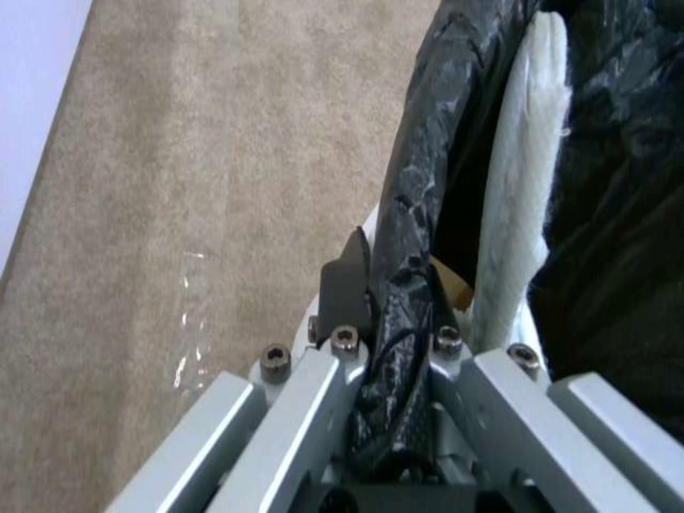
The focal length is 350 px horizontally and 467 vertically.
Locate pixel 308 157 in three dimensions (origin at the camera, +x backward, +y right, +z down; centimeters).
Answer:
(-55.9, -5.3, -12.0)

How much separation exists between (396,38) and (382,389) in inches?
29.40

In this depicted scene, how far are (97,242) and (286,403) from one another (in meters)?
0.467

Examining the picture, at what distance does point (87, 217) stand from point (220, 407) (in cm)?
48.1

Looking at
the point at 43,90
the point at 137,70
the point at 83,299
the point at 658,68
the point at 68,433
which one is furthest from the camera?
the point at 137,70

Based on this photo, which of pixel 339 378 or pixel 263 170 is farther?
pixel 263 170

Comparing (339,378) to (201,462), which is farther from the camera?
(339,378)

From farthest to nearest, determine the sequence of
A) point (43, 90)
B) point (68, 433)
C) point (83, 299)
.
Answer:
point (43, 90), point (83, 299), point (68, 433)

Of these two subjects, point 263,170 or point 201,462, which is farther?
point 263,170

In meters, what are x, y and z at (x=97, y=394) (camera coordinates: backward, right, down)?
(-0.371, -0.263, 0.111)

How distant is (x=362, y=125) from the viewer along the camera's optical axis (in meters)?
0.611

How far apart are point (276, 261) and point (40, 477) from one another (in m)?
0.292

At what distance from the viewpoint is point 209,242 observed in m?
0.467

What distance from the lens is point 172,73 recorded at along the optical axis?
573mm

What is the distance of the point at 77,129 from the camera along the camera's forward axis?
19.53 inches

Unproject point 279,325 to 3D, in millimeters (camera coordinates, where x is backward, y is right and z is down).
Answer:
(-440, -79, 66)

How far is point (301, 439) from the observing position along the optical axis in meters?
0.072

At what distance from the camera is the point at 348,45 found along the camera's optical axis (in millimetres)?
692

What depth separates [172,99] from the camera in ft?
1.809

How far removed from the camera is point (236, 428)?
7.9cm

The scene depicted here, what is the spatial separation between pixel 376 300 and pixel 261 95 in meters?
0.554

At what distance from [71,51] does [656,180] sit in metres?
0.689

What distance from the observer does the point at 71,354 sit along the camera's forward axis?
0.382 metres
